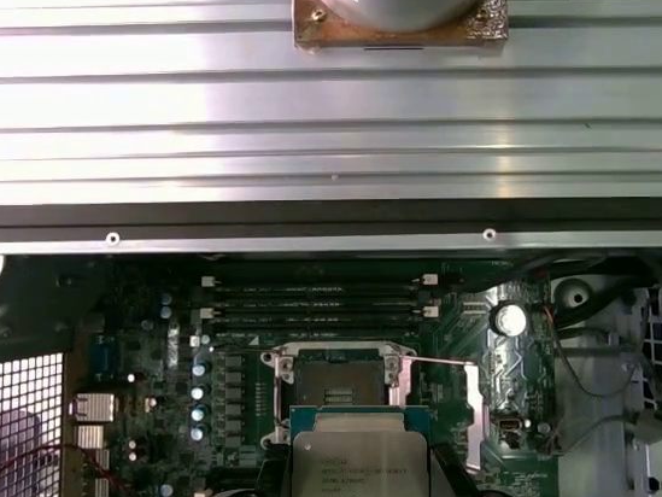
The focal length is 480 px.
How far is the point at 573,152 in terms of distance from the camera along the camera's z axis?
345 mm

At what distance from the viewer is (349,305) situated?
316mm

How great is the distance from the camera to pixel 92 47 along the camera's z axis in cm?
36.5

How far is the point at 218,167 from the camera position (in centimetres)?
35.4

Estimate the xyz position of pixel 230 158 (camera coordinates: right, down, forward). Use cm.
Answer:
(-7.3, -6.6, 35.5)

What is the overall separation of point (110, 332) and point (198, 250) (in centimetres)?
18.4

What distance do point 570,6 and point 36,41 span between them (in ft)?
1.327

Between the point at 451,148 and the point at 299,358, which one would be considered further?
the point at 451,148

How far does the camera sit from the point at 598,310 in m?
0.325

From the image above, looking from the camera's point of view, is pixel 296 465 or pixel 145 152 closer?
pixel 296 465

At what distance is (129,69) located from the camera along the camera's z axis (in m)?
0.363

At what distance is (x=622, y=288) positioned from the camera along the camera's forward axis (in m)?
0.328

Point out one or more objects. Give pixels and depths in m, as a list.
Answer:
- thin locking lever [440,362]: 0.311 m
- cpu [361,481]: 0.145 m

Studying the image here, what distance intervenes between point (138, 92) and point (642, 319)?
0.393 meters

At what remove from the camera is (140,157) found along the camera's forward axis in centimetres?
35.7

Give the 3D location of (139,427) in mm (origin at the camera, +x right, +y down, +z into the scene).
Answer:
(-127, 119, 313)

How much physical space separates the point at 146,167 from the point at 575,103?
0.321 metres

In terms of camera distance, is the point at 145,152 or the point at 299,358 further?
the point at 145,152
